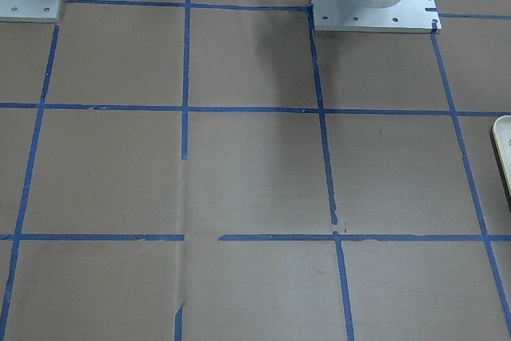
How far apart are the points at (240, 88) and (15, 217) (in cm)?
43.5
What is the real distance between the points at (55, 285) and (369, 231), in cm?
48.4
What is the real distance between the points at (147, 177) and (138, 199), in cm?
4.3
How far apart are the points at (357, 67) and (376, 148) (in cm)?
17.7
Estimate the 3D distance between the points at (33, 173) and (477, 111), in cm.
77.4
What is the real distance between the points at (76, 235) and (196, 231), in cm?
18.3
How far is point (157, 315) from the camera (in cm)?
79.1
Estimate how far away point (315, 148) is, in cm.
94.4
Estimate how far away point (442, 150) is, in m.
0.95
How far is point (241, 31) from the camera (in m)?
1.06
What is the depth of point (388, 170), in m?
0.93
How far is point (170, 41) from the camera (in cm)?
103.9
